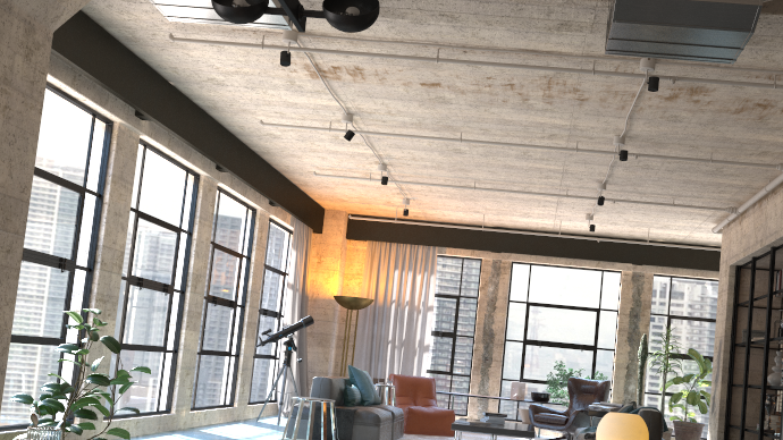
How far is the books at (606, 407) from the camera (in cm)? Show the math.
Edge pixels: (587, 407), (623, 406)
Real size ~ 43.2 cm
Size in the image = sqrt((623 - 587)**2 + (407 - 406)**2) = 36 px
Focal length ~ 1010 px
Depth = focal length * real size / size in the image = 1010 * 43.2 / 36 = 1212.0 cm
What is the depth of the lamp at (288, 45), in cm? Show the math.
Edge pixels: (292, 29), (287, 66)
Real size ~ 26.9 cm
Size in the image = sqrt((292 - 287)**2 + (66 - 29)**2) = 37 px
Depth = focal length * real size / size in the image = 1010 * 26.9 / 37 = 734.3 cm
